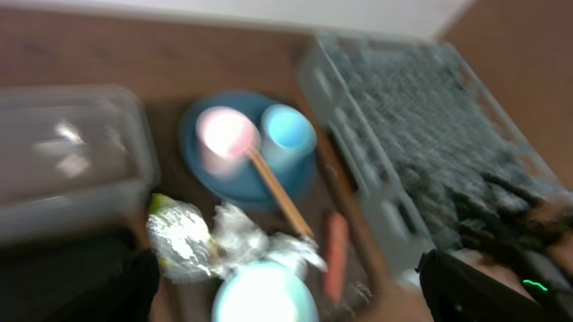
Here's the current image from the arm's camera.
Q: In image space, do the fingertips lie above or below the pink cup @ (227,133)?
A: The fingertips appear below the pink cup @ (227,133) in the photo.
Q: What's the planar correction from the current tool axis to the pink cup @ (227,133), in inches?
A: It's 3.4 in to the left and 2.9 in down in the gripper's frame.
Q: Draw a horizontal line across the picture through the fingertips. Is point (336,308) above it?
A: No.
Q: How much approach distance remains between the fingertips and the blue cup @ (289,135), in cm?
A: Around 36.2 cm to go.
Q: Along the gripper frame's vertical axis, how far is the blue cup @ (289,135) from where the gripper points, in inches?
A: Move 3.7 in down.
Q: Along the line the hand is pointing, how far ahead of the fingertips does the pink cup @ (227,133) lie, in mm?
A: 313 mm along the approach axis.
